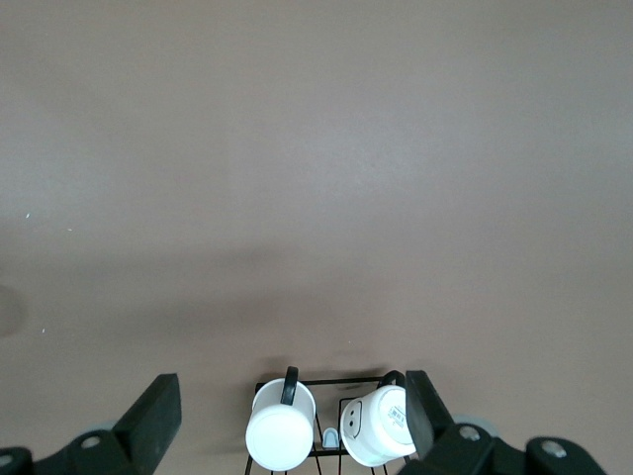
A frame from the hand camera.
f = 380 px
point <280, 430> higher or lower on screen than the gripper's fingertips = lower
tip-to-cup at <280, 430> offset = 3.6 cm left / 22.2 cm down / 30.0 cm forward
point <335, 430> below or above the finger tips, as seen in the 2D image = below
